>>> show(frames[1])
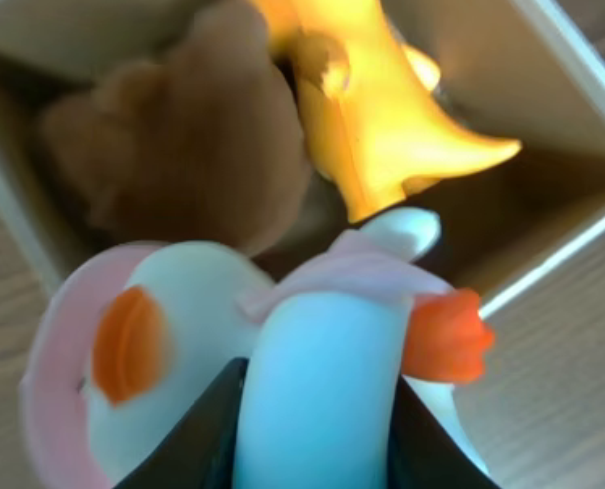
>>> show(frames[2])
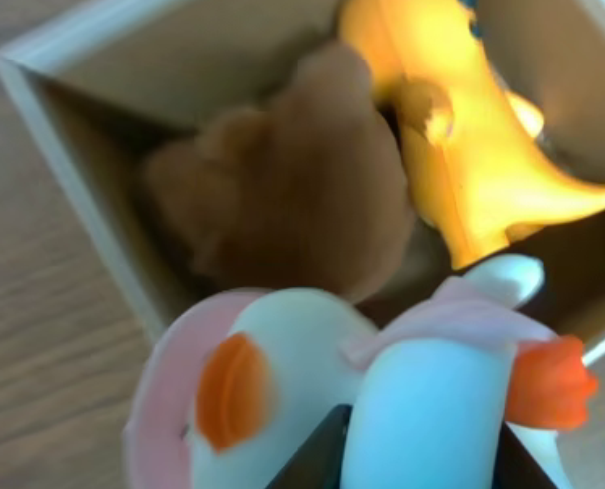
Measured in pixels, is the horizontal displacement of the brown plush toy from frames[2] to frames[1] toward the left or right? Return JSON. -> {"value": "left"}
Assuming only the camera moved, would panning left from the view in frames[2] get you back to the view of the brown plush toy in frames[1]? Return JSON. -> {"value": "no"}
